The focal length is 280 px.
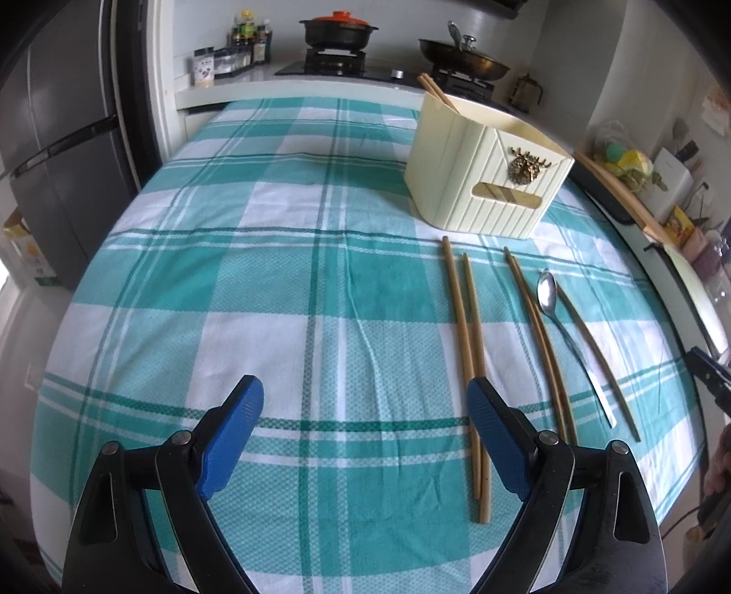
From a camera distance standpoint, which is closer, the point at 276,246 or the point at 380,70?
the point at 276,246

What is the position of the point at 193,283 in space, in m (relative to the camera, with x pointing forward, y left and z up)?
(0.203, 0.140, 0.016)

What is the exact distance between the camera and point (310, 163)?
0.34 meters

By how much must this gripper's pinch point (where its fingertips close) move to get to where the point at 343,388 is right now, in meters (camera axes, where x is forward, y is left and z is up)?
(0.044, 0.012, -0.020)

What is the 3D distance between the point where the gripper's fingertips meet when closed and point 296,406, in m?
0.06

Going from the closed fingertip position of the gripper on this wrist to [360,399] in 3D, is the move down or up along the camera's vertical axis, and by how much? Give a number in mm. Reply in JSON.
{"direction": "down", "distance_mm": 26}

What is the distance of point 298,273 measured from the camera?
0.735ft

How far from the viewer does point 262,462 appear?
0.14 m

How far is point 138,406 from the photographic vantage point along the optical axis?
0.14 m

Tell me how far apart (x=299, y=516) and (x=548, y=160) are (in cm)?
35.7

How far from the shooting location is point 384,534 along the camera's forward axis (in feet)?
0.40

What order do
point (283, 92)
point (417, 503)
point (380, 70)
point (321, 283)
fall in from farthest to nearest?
1. point (380, 70)
2. point (283, 92)
3. point (321, 283)
4. point (417, 503)

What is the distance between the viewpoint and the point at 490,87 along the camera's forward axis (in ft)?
2.23

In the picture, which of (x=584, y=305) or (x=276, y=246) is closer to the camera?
(x=276, y=246)

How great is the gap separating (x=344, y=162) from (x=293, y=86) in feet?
1.22

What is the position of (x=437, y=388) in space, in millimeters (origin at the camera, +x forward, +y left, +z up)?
(182, -51, -59)

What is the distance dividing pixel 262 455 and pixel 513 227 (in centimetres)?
33.2

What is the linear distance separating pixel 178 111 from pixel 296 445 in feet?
2.61

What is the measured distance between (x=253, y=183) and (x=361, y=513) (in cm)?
33.5

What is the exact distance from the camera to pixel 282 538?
111mm

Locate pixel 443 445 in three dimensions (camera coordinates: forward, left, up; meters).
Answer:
(0.159, -0.052, -0.091)

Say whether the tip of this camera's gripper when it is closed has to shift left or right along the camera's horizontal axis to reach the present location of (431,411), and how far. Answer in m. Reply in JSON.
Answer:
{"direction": "right", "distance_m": 0.045}

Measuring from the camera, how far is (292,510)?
0.403ft

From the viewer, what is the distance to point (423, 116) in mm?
262

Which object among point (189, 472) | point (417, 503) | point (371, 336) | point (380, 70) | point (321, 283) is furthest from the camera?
point (380, 70)

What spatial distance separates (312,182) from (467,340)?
245 mm

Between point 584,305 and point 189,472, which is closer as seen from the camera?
point 189,472
